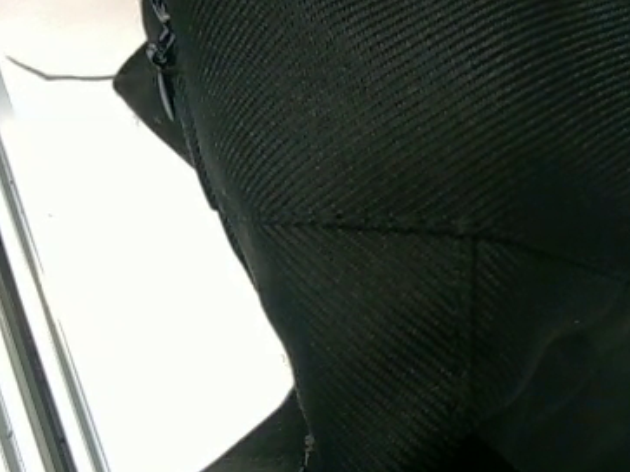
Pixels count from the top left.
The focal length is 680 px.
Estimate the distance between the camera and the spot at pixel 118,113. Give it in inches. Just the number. 16.6
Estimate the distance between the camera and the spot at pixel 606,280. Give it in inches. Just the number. 3.5
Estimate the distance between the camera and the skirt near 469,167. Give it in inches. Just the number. 3.1
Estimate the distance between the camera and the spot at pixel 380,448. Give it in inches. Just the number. 3.1
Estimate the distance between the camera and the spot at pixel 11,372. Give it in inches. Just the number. 15.2
